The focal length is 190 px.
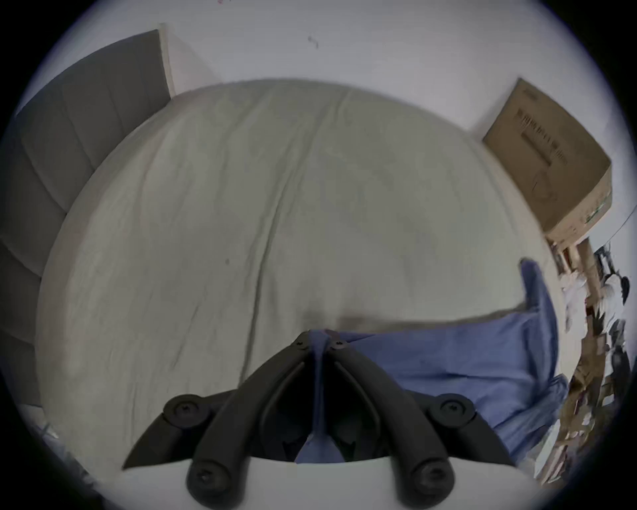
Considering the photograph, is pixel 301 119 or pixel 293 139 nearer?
pixel 293 139

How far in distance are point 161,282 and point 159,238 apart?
56 millimetres

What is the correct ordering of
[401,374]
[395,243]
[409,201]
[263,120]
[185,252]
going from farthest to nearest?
[263,120] > [409,201] > [395,243] > [185,252] > [401,374]

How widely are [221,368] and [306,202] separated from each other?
0.622 feet

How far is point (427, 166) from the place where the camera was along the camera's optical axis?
29.7 centimetres

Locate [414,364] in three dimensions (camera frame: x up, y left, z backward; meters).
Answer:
(-0.099, -0.087, -0.139)

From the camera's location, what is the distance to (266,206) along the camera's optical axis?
7.93 inches

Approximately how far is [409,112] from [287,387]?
0.738 metres

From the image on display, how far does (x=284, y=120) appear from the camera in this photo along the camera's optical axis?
29.9cm

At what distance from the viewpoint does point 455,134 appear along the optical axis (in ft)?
1.587

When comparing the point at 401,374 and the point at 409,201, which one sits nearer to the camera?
the point at 401,374

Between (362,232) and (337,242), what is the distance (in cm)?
3.3

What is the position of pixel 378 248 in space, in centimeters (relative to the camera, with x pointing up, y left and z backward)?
(0.8, -6.4, -19.7)

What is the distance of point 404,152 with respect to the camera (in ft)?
0.993

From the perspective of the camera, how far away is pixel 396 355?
142 mm

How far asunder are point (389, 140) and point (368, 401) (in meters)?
0.406

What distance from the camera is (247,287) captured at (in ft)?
0.529

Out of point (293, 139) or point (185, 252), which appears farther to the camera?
point (293, 139)

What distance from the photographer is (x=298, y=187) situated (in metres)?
0.220

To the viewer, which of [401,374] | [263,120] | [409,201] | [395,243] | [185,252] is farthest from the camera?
[263,120]

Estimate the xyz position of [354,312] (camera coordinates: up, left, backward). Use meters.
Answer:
(-0.051, -0.032, -0.165)

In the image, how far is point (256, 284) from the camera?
16.4 centimetres

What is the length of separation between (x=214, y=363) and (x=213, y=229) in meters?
0.133
